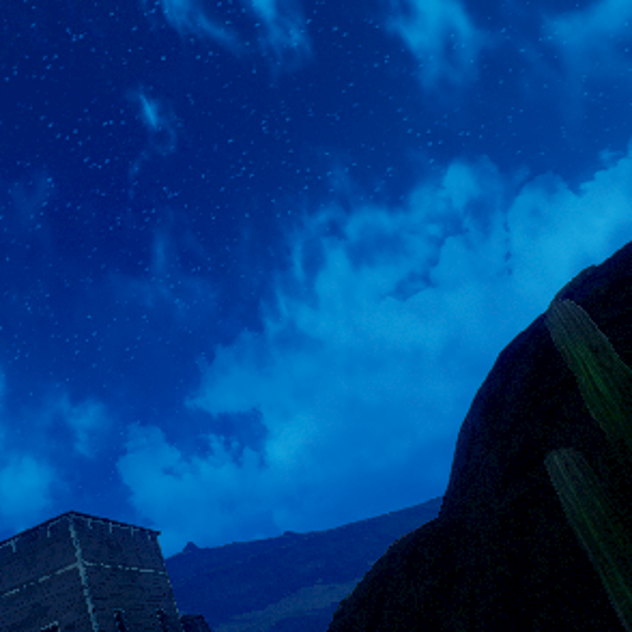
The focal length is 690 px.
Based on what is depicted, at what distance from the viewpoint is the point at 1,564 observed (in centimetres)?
2634

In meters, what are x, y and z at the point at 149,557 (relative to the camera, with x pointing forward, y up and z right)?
(31.66, -11.95, -8.19)

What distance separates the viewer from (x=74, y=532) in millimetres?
26159

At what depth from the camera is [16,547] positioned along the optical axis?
26466 millimetres

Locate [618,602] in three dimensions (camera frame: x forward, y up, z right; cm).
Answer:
(496, -203, 205)

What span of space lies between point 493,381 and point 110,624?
19.5 meters

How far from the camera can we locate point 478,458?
13407 mm

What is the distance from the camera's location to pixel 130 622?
27.0 m

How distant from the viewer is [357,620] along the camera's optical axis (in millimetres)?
12397

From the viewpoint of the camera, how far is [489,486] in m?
9.89

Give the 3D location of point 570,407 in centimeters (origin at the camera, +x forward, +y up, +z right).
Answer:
(937, -126, 316)

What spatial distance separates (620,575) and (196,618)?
115 ft

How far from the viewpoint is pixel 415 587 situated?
35.7 ft

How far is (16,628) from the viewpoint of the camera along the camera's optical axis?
25.1 meters

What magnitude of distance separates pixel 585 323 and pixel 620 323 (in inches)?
194
